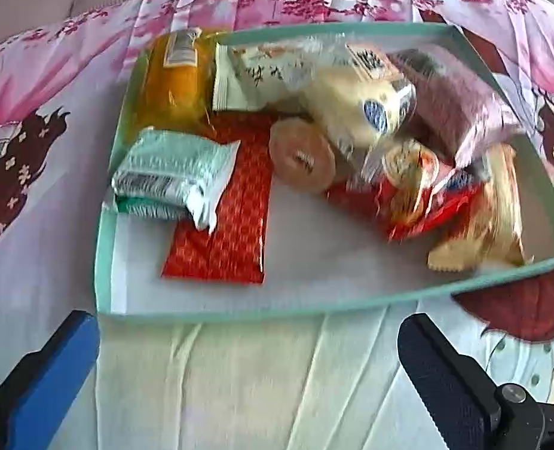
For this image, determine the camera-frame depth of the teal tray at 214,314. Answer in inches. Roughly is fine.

Approx. 7 inches

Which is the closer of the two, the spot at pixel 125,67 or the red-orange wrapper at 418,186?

The red-orange wrapper at 418,186

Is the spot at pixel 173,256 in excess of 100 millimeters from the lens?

Yes

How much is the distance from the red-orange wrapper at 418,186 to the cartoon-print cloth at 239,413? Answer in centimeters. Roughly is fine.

Approx. 15 centimeters

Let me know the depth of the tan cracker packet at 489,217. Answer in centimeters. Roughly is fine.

Approx. 18 centimeters

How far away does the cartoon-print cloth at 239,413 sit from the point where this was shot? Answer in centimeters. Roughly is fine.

Approx. 18 centimeters

